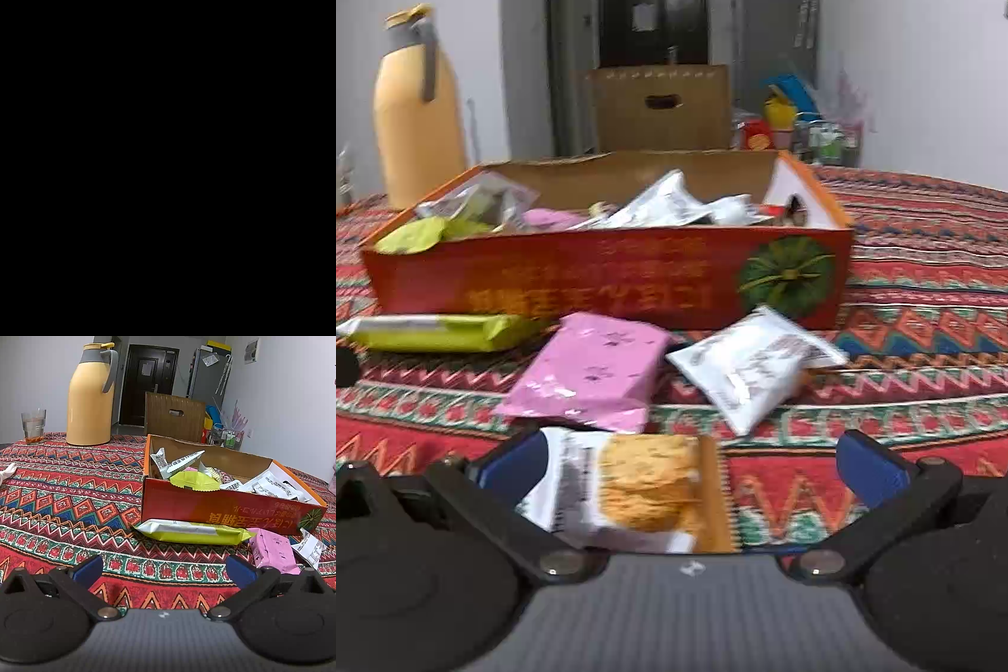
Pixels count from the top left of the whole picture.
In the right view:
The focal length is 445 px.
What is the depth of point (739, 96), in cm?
270.3
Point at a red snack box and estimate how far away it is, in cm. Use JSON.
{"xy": [604, 280], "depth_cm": 25.2}
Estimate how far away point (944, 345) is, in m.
0.260
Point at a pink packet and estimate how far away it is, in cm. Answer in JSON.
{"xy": [591, 373], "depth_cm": 21.1}
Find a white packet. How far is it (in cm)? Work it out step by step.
Location: (751, 368)
Opposite edges: (733, 324), (787, 398)
Span in pixels = sqrt((787 - 733)**2 + (398 - 324)**2) = 92 px
Actual span ~ 4.8 cm
Distance = focal length * actual span / span in pixels = 445 * 4.8 / 92 = 23.2 cm
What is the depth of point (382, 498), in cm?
6.3
